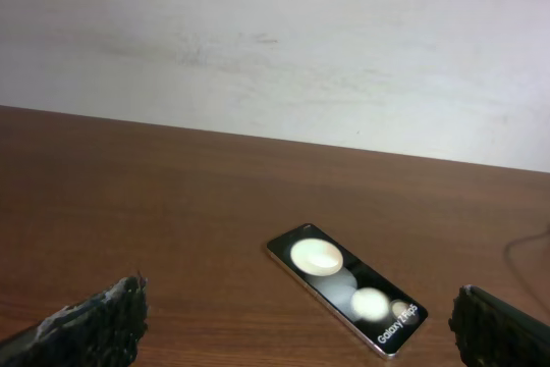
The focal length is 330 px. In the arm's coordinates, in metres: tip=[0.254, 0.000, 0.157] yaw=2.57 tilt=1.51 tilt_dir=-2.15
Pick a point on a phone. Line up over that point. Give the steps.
Phone: at (381, 314)
Spot straight below the gripper: below the picture
Gap right in the picture ≈ 0.092 m
Gap up in the picture ≈ 0.139 m
Picture right, in the arm's axes = (cos(yaw), sin(yaw)) = (cos(2.57), sin(2.57)) = (-0.841, 0.541)
Picture up, in the arm's axes = (-sin(yaw), cos(yaw)) = (-0.541, -0.841)
Move = gap right · picture right + gap up · picture up = 0.092 · (-0.841, 0.541) + 0.139 · (-0.541, -0.841) = (-0.153, -0.067) m
Goal = tip + move = (0.254, 0.000) + (-0.153, -0.067) = (0.101, -0.067) m
Length of the move = √((-0.153)² + (-0.067)²) = 0.167 m
Already lined up (within 0.02 m)? 0.167 ≥ 0.02, so no
